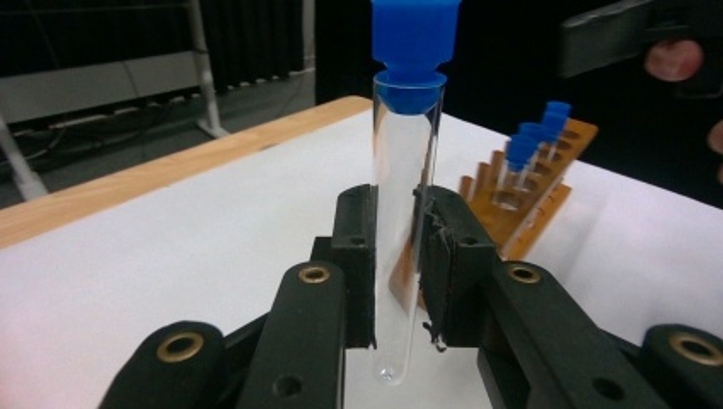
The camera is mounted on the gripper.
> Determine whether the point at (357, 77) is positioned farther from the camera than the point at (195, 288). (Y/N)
Y
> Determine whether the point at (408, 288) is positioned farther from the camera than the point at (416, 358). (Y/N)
N
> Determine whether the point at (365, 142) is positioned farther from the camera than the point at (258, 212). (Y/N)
Y
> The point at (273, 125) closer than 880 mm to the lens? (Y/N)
Y
